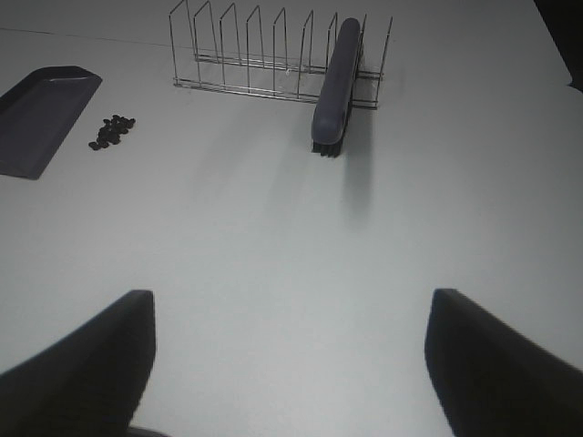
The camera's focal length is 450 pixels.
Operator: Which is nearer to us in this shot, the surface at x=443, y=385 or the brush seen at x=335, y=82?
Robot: The surface at x=443, y=385
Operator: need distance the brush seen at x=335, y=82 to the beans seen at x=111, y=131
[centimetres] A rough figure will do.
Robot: About 31 cm
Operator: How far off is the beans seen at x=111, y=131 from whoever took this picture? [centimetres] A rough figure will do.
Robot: About 59 cm
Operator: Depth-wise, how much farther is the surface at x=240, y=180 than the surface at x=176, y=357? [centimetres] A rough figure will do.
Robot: About 15 cm
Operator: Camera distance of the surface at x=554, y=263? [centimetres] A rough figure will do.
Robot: About 45 cm
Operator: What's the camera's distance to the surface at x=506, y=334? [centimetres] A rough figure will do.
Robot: About 9 cm
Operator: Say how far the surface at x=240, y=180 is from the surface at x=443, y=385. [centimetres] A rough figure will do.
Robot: About 43 cm
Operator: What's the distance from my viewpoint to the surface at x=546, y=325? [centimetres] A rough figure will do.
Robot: About 40 cm
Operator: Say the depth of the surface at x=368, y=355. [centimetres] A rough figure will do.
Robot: About 38 cm
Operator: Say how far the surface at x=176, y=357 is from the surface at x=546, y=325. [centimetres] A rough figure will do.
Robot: About 32 cm
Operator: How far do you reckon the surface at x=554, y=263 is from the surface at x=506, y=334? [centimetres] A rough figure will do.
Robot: About 42 cm
